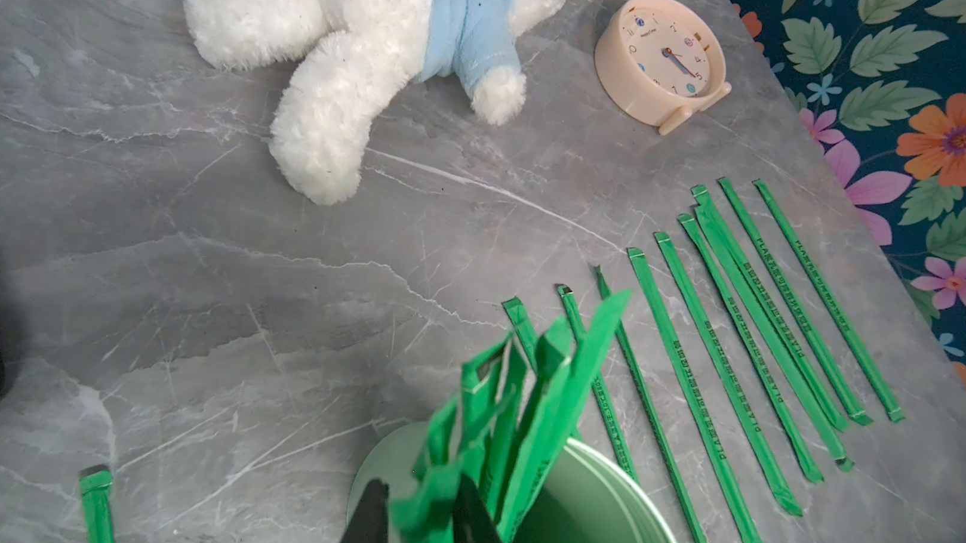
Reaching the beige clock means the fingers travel 23.2 cm right, 7.5 cm up and 37.2 cm forward.
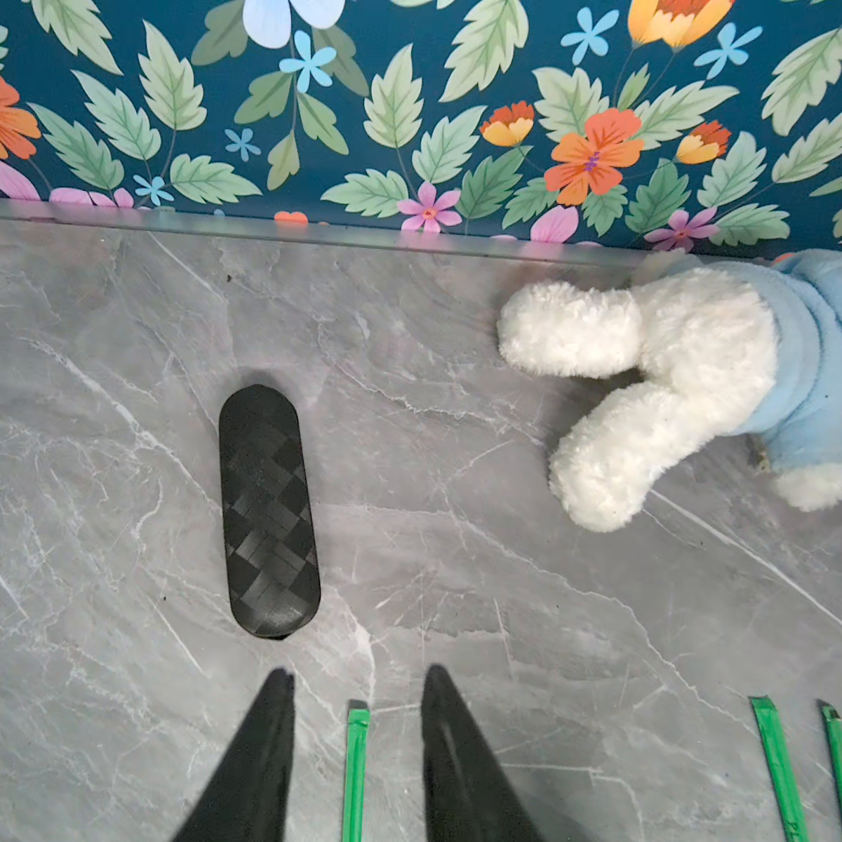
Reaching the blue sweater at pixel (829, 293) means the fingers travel 30.8 cm right, 1.9 cm up and 25.1 cm forward.
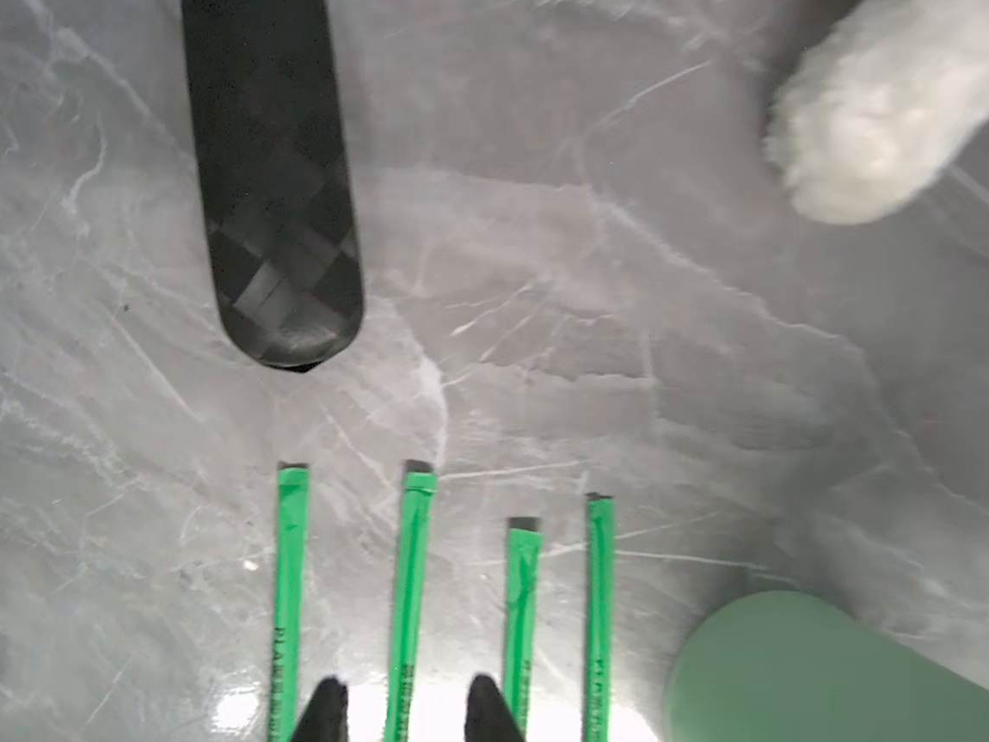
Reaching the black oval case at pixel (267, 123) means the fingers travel 5.7 cm left, 7.0 cm up and 17.8 cm forward.
